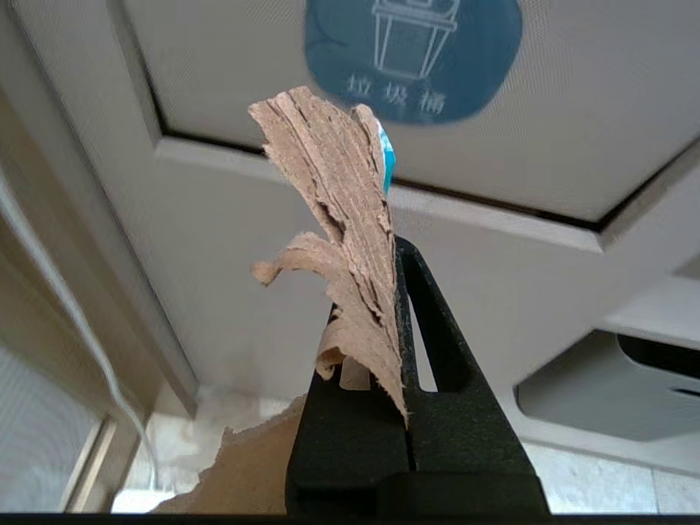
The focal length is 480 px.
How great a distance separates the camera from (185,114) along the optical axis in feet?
0.926

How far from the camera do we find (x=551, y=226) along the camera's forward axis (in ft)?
1.061

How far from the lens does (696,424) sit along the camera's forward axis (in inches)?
26.46

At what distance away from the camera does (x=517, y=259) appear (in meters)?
0.347

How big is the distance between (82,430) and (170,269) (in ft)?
1.111

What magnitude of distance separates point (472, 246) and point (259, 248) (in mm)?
168

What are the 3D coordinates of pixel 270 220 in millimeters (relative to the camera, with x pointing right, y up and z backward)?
(-61, 31, -349)

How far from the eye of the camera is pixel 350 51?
0.226m

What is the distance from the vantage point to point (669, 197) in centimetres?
27.1

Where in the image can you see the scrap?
[333,189]

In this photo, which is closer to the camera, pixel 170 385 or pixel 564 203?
pixel 564 203

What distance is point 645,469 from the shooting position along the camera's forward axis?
31.90 inches

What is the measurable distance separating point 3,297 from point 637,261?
48.6 cm

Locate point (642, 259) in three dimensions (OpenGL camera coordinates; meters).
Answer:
(0.200, 0.002, -0.325)

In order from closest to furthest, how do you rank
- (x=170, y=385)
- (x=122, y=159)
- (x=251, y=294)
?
1. (x=122, y=159)
2. (x=251, y=294)
3. (x=170, y=385)

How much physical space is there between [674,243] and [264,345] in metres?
0.425

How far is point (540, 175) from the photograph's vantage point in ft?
0.931

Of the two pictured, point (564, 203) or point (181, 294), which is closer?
point (564, 203)
